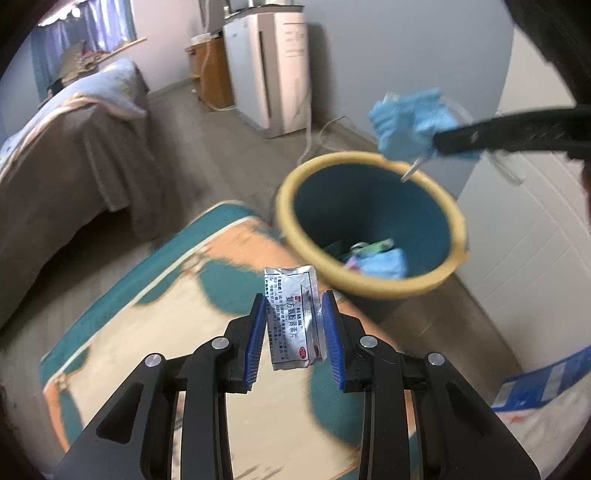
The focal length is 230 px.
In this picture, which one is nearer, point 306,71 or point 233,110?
point 306,71

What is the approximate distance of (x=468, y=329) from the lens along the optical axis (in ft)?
1.33

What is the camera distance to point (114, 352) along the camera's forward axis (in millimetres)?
198

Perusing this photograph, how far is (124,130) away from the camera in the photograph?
0.47 metres

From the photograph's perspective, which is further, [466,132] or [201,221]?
[201,221]

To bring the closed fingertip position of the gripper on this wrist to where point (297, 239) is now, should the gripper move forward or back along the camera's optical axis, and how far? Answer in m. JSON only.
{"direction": "forward", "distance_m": 0.111}

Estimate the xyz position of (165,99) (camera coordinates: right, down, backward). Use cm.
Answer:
(-141.6, -156.7, -179.2)

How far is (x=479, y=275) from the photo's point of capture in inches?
16.17

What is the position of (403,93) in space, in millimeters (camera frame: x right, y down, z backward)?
(333, -462, -532)

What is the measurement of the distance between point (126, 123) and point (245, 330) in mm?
740

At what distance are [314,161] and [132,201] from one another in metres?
0.54

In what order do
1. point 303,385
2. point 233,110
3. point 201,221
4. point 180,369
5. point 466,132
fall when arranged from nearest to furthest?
point 180,369, point 466,132, point 303,385, point 201,221, point 233,110

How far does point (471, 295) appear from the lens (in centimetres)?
45.3

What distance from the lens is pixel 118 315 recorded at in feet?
0.73

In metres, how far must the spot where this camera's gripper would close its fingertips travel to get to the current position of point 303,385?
0.11

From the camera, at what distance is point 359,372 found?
6.4 centimetres

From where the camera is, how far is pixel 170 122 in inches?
49.12

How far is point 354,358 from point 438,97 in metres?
0.18

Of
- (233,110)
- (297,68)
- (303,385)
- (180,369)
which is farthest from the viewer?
(233,110)

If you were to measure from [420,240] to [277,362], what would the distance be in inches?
13.75

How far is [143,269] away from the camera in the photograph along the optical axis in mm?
259

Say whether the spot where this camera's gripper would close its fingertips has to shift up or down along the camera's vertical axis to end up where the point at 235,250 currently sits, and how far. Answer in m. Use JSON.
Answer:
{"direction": "up", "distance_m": 0.025}

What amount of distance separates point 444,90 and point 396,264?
507mm

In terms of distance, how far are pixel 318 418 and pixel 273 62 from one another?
98.9 centimetres

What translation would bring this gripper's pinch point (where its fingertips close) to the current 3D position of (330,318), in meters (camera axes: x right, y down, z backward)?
(0.016, -0.001, 0.033)

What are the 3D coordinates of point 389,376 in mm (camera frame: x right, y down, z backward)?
(29, 41, -56)

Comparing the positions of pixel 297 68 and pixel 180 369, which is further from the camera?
pixel 297 68
